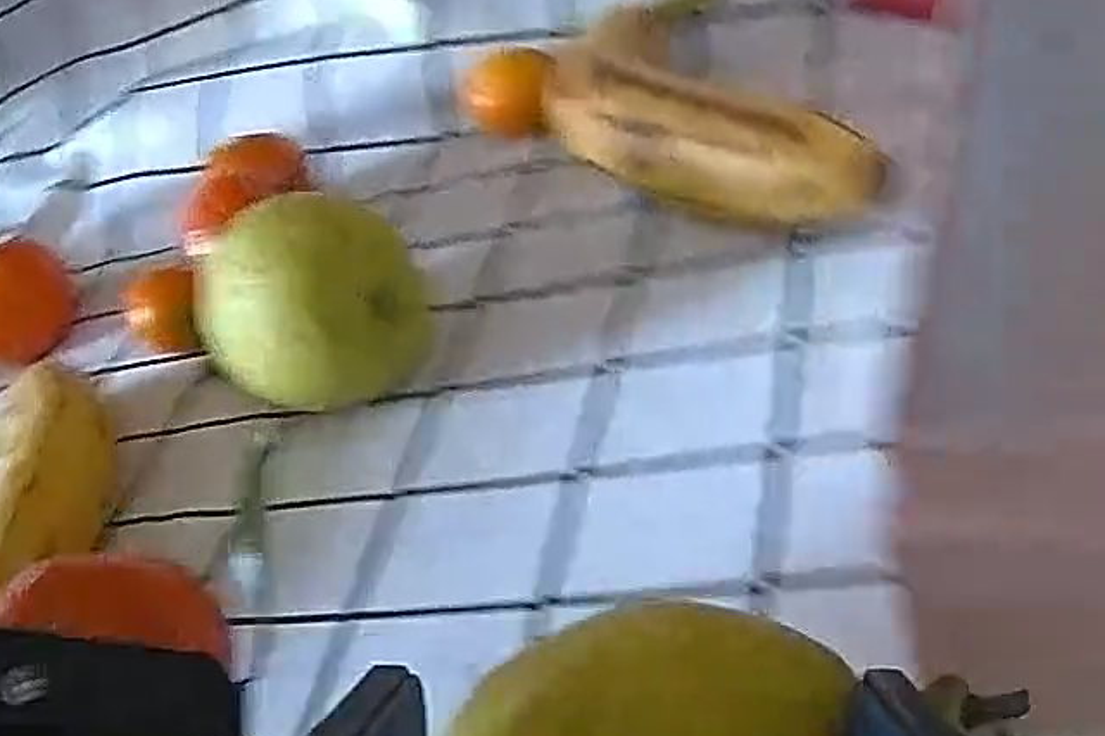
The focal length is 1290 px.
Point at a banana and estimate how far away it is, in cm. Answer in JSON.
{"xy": [715, 149], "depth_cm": 33.2}
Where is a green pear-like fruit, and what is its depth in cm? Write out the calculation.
Position in the image: (313, 306)
Edge pixels: (290, 194), (333, 409)
Apparent span = √((333 - 290)² + (409 - 194)²) = 219 px
Actual span ≈ 5.6 cm
Depth = focal length × actual span / apparent span = 1290 × 5.6 / 219 = 33.0 cm
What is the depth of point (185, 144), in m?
0.472
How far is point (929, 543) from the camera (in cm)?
17.4
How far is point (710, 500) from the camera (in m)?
0.269
